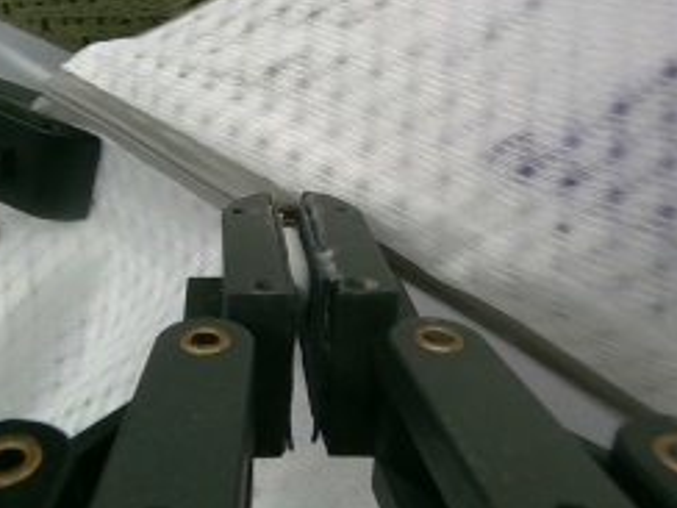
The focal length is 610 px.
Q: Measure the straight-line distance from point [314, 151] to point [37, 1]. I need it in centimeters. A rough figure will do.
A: Around 24 cm.
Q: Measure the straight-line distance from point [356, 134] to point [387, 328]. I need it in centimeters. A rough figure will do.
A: Around 5 cm.
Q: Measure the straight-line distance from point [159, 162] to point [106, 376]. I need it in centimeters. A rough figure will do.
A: Around 6 cm.
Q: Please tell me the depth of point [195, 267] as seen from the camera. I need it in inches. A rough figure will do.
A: About 6 in.
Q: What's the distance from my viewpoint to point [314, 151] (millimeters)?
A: The depth is 115 mm.
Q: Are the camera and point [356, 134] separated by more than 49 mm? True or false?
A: true
